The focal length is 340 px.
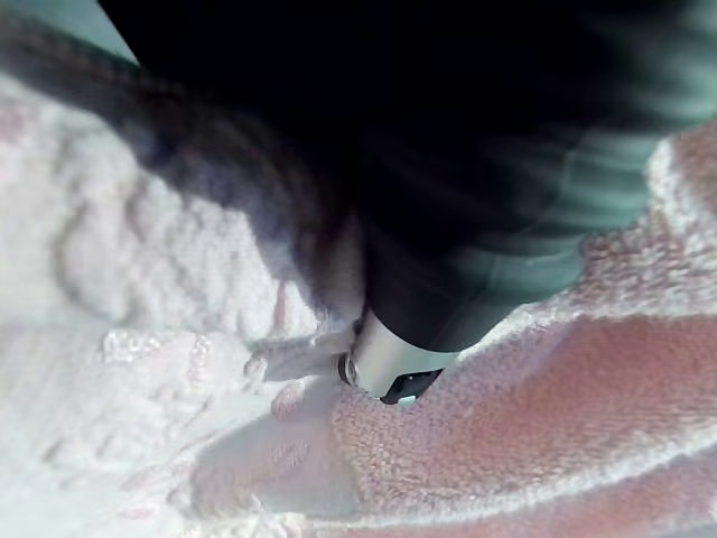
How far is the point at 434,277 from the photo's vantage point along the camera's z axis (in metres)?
0.062

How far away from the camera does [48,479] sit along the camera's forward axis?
81 millimetres

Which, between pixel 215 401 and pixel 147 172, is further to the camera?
pixel 215 401

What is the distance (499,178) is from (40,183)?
0.243 feet

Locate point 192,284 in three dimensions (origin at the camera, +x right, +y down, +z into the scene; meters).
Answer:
(-0.037, 0.001, 0.071)

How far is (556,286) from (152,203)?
7.9 cm

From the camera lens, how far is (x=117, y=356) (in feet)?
0.239

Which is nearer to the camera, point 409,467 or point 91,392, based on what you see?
point 91,392

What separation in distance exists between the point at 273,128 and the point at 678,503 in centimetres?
16.2

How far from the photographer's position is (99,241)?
62mm

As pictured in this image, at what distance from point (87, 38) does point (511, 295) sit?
9.8cm

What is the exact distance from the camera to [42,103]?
0.186ft

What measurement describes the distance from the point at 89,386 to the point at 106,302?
23 mm

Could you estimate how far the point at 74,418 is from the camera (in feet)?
0.250

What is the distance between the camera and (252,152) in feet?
0.237

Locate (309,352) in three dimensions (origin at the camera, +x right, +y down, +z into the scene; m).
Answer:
(-0.015, 0.019, 0.089)

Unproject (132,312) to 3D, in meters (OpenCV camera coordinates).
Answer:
(-0.047, 0.007, 0.068)

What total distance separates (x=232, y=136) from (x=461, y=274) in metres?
0.055

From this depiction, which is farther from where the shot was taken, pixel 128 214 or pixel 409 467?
pixel 409 467

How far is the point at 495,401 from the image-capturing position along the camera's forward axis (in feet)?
0.353

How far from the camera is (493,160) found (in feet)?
0.157
